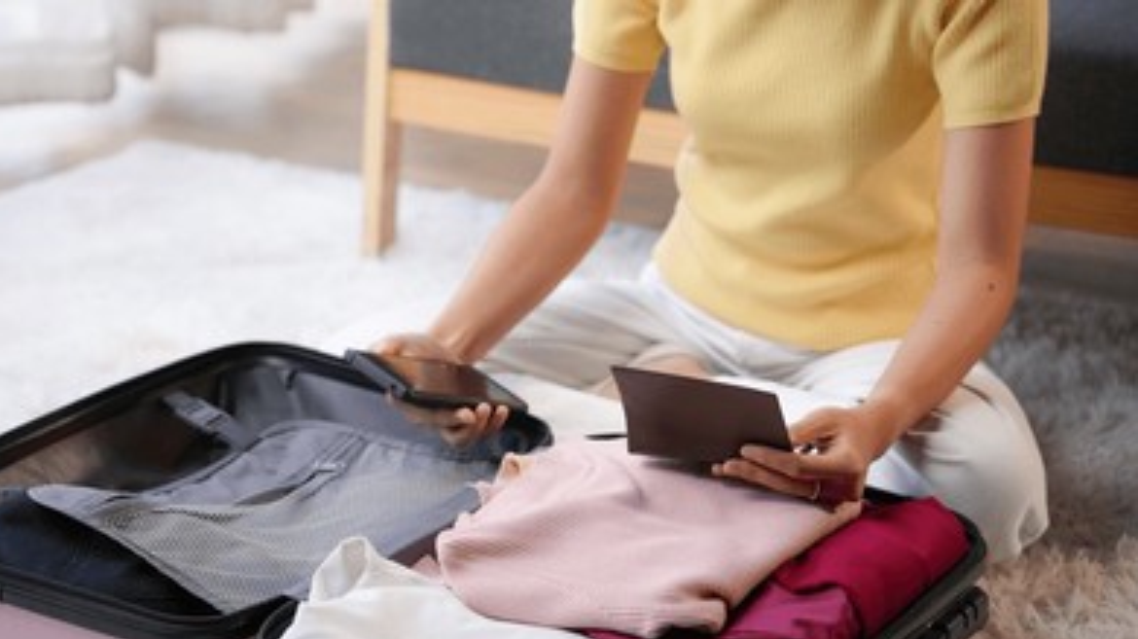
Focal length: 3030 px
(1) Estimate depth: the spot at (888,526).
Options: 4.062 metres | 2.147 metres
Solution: 2.147 metres
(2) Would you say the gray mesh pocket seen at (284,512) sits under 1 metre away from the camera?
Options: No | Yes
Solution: No
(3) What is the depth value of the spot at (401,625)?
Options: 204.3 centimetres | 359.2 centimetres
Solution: 204.3 centimetres
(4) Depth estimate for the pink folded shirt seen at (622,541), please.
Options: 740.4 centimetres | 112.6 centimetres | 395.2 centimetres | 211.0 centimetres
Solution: 211.0 centimetres
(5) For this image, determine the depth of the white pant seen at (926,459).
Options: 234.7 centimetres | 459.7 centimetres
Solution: 234.7 centimetres
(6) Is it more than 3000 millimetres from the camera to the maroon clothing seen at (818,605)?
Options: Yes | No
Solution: No
